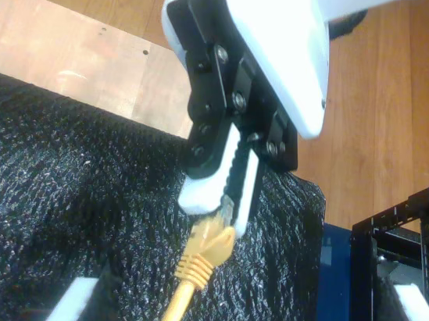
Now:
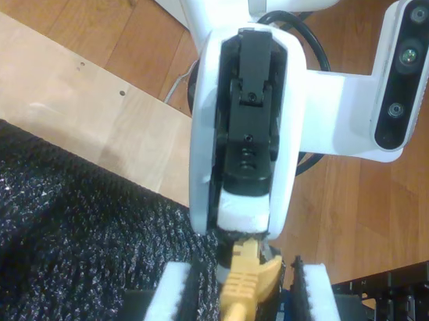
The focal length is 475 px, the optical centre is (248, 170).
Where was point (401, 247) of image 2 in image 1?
out of view
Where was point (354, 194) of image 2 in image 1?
[407, 139]
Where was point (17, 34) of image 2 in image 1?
[39, 8]
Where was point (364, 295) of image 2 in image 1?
[409, 219]
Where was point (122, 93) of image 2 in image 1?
[145, 52]
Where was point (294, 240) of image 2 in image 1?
[349, 192]
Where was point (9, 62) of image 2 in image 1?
[35, 35]
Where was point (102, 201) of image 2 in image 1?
[134, 149]
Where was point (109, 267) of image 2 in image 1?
[148, 210]
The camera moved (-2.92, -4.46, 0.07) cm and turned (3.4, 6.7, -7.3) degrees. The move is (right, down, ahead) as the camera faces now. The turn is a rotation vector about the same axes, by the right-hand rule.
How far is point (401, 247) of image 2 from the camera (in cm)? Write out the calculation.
In image 1: out of view, so can't triangulate
Estimated depth ≈ 244.3 cm
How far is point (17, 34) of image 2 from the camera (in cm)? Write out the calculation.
In image 1: (39, 8)
Lens distortion: small
With the camera's turn undone = (39, 8) rotated by (-3.4, -6.7, 7.3) degrees = (-4, 1)
Disparity in y = 1 − 34 = -33 px
Pixels from centre = 1 − 170 = -169 px
Depth = (focal length × move down − pixels from centre × move ahead) ÷ disparity = (475 × (-4.46) − (-169) × 0.07) ÷ (-33) = (-2118.5 − (-11.83)) ÷ (-33) = -2106.67 ÷ (-33) = 63.8 cm
